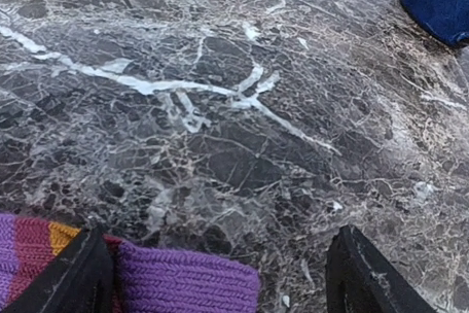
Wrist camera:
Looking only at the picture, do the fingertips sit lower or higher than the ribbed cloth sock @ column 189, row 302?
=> higher
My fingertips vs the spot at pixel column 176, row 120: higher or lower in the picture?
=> lower
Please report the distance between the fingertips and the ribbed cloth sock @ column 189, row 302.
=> 0.019m
